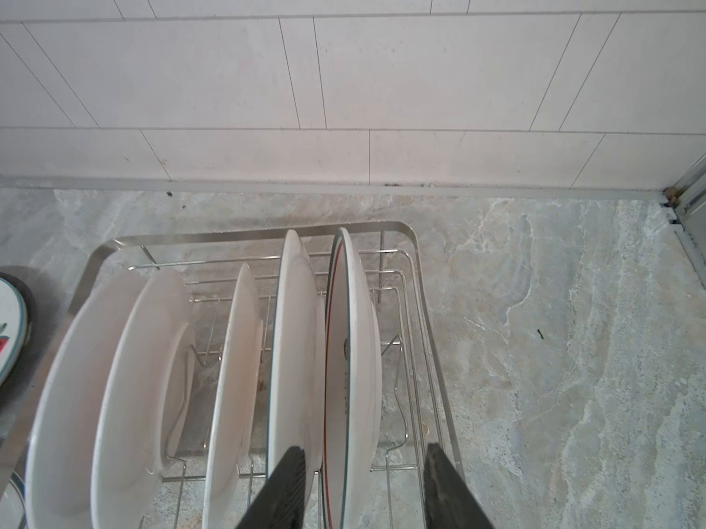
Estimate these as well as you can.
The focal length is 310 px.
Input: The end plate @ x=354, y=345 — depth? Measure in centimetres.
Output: 13.8 centimetres
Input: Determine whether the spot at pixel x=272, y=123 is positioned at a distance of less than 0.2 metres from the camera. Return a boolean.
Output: False
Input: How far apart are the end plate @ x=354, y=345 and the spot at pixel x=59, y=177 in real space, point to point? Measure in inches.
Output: 26.5 inches
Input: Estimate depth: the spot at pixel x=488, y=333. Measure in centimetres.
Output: 35.3 centimetres
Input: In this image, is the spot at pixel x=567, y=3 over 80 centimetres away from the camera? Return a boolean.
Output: False
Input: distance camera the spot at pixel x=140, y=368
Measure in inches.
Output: 7.2 inches
